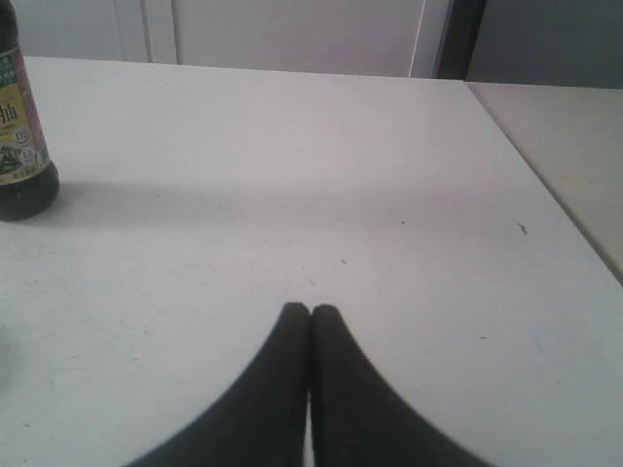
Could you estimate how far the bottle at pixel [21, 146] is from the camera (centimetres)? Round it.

Maybe 36 cm.

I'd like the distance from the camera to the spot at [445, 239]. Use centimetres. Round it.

The spot at [445, 239] sits about 41 cm away.

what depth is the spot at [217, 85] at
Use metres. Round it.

That's 0.65 m.

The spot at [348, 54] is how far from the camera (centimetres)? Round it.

The spot at [348, 54] sits about 116 cm away.

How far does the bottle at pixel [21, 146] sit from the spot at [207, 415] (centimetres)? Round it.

I get 36 cm.

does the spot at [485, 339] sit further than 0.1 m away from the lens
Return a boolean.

true

